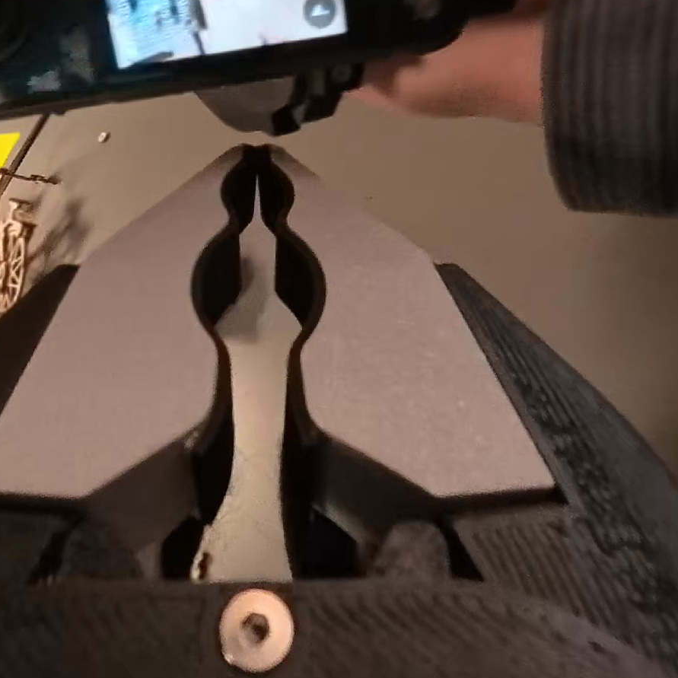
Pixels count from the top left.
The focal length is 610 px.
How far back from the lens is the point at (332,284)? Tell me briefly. Approximately 94 mm.
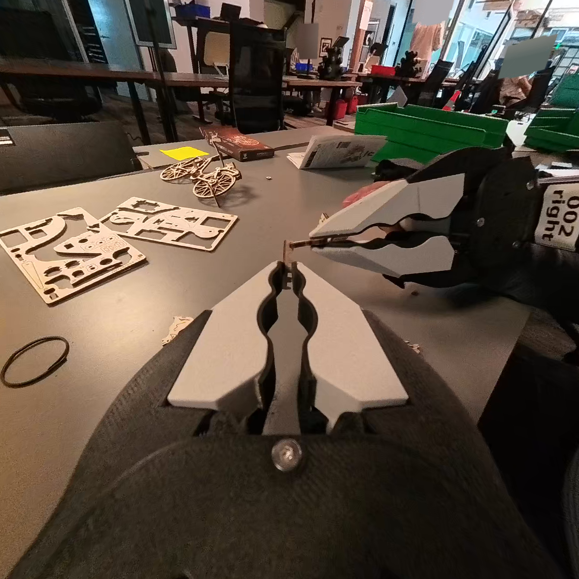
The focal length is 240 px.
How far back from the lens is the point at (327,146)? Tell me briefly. Approximately 473 mm.
